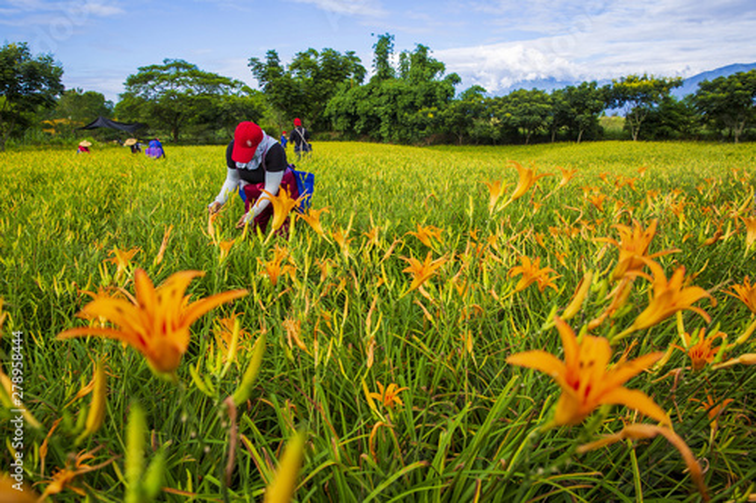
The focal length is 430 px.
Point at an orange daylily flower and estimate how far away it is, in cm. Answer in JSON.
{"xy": [153, 317], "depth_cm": 26.7}
